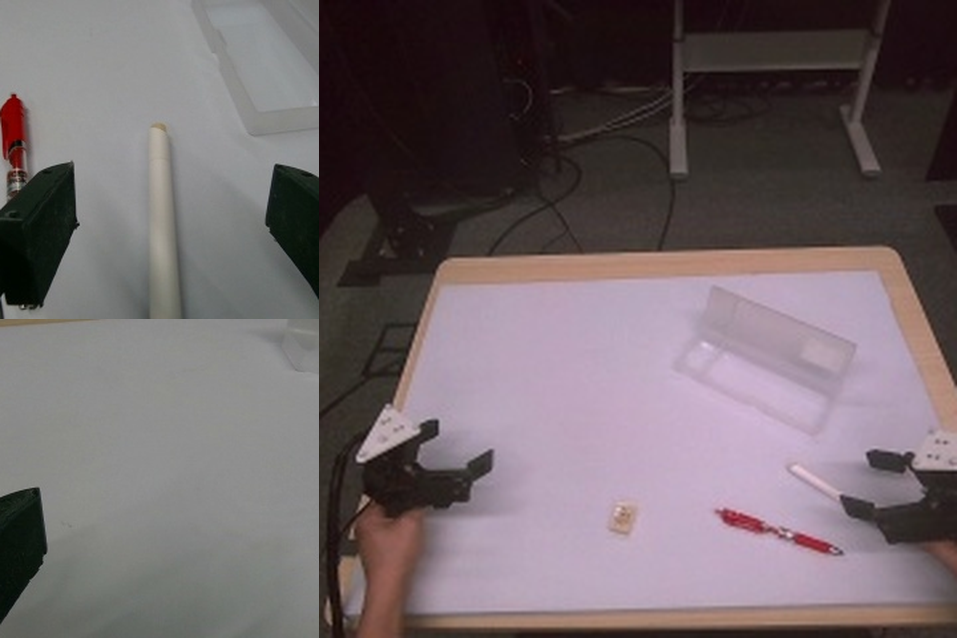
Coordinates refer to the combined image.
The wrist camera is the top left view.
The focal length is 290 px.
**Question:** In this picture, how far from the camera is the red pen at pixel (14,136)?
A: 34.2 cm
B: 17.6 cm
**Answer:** B

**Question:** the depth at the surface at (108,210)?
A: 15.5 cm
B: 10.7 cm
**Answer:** A

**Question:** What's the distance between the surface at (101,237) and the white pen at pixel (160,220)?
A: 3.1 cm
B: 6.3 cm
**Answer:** A

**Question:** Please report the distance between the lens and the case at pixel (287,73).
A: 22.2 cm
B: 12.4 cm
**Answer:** A

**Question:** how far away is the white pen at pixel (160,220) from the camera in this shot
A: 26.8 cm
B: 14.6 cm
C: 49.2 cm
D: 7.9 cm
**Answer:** B

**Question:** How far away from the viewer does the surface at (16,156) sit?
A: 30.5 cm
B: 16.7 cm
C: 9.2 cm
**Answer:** B

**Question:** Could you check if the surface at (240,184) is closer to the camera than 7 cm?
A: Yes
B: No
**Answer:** B

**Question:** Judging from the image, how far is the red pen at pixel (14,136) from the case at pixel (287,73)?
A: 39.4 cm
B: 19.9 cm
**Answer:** B

